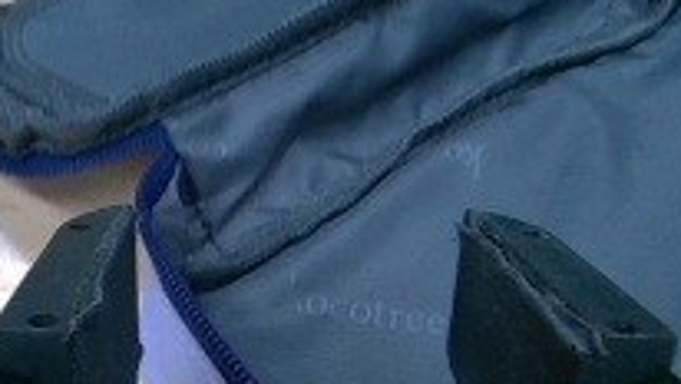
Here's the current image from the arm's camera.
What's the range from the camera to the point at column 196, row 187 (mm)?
172mm.
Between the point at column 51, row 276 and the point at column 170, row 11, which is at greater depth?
The point at column 170, row 11.
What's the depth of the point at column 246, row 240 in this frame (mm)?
177mm.
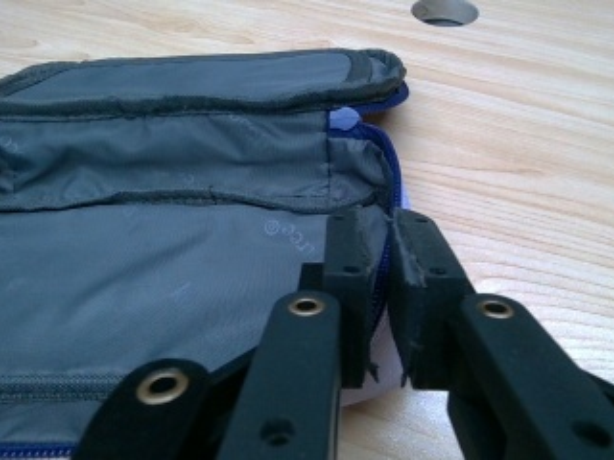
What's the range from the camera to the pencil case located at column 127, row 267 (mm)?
178mm.
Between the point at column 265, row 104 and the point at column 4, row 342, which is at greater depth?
The point at column 265, row 104.
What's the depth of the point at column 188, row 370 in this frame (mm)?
63mm.
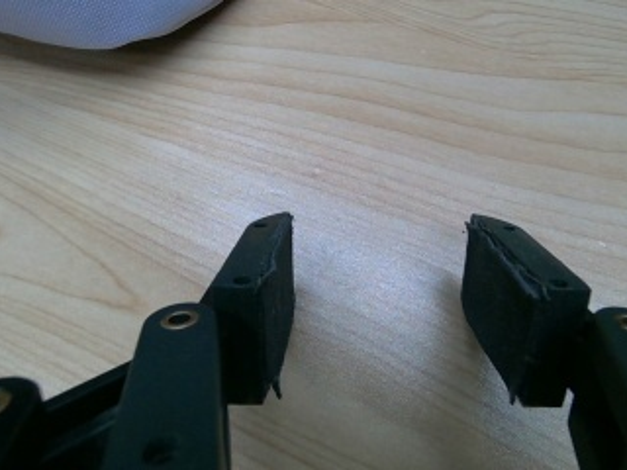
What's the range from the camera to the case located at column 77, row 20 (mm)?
131mm.
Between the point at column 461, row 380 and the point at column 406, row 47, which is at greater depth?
The point at column 406, row 47.
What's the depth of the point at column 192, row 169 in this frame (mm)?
133mm.
